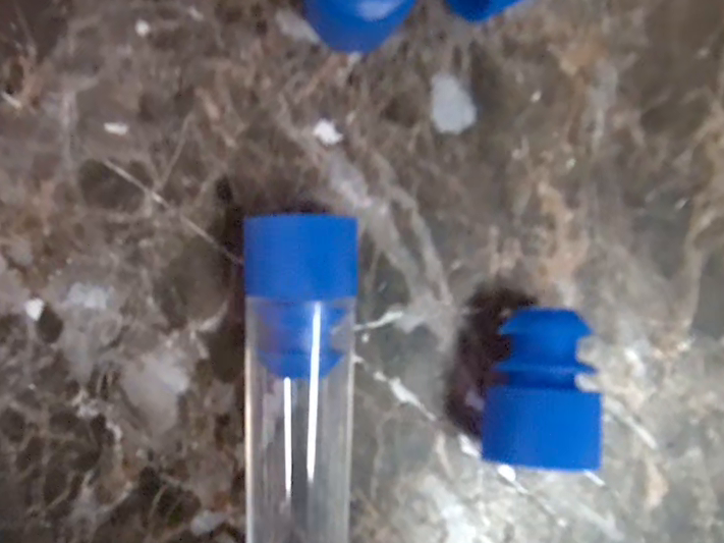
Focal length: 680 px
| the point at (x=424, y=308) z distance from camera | 10.6 cm |
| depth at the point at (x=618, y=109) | 11.0 cm |
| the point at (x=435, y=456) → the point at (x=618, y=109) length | 5.4 cm |
